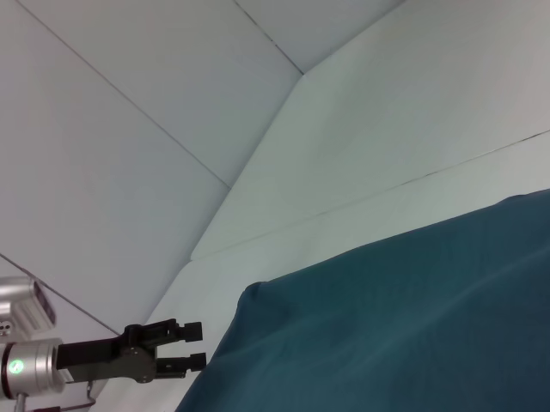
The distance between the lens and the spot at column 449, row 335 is 36.8 centimetres.
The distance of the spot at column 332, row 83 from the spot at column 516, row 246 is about 78.6 centimetres.
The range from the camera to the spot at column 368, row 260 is 51.8 centimetres.
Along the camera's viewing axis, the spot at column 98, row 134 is 103.1 centimetres out.
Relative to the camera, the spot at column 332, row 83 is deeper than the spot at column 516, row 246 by 72.6 centimetres.
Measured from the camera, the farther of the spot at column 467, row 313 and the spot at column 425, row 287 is the spot at column 425, row 287.
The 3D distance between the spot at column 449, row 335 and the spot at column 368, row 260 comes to 15.8 centimetres.
